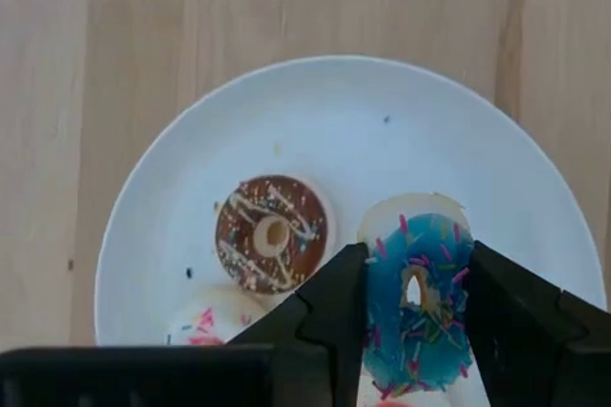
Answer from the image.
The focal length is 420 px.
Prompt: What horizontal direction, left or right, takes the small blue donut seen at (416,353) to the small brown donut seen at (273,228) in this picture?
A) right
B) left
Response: B

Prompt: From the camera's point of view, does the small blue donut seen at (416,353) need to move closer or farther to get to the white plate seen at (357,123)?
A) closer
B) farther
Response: B

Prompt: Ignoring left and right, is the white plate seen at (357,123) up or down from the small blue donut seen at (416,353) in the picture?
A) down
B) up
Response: B

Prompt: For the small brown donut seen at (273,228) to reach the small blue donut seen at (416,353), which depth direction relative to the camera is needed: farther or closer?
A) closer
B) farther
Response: A

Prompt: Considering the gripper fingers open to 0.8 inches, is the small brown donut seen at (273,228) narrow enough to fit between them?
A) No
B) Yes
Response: A

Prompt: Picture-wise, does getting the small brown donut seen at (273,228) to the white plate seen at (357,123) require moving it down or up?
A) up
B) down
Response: A

